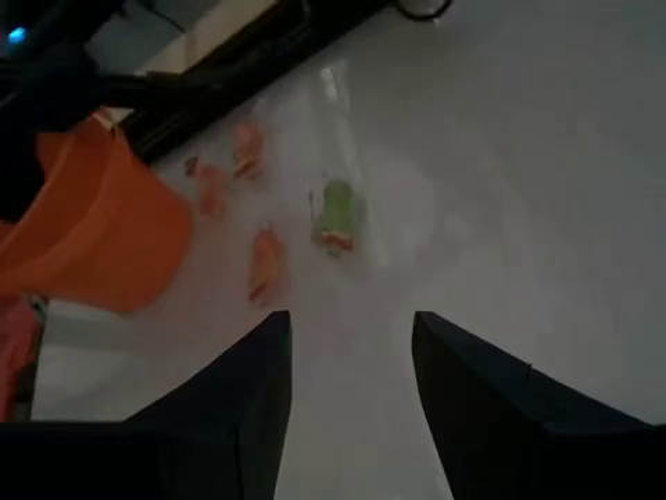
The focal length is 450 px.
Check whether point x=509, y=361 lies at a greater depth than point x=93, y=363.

no

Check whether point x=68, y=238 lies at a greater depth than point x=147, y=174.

no

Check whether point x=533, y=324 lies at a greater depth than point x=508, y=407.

yes

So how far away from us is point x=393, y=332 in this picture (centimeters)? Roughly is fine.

approx. 24 cm

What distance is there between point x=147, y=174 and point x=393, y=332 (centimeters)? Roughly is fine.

approx. 21 cm

